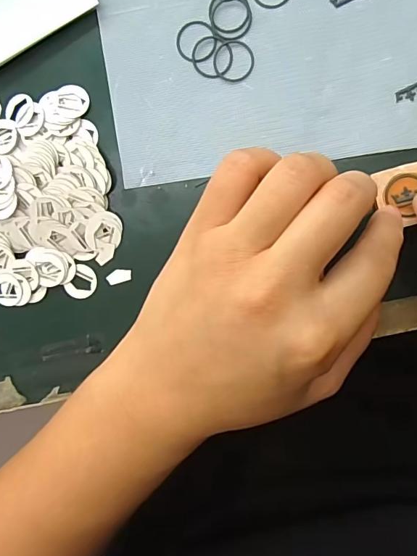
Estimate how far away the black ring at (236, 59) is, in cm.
21.3
